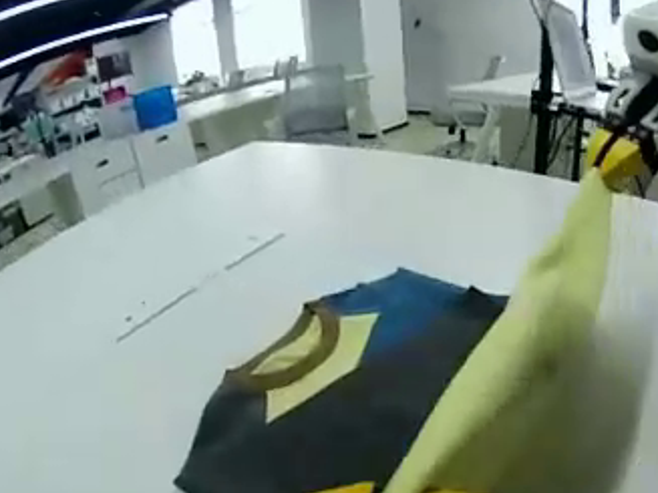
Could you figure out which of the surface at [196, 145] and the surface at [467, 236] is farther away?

the surface at [196, 145]

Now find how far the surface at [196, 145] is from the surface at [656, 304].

approximately 278.3 cm

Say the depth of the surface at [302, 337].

approximately 42.5 cm

